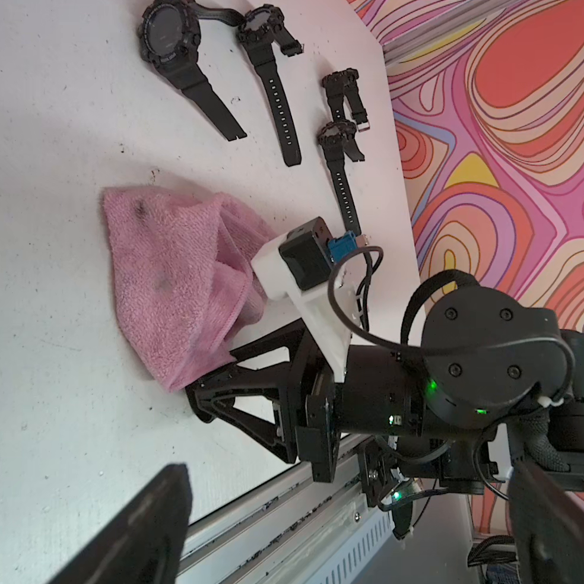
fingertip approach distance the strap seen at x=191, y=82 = 0.292 m.
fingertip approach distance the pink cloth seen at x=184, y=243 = 0.185 m.
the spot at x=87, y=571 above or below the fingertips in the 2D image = Below.
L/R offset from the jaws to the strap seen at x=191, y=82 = Left: 0.127 m.
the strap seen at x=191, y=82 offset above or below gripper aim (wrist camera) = Up: 0.063 m.
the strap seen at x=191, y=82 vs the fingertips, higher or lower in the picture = Higher.
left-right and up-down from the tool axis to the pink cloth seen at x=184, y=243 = Left: 0.110 m, then down: 0.024 m.
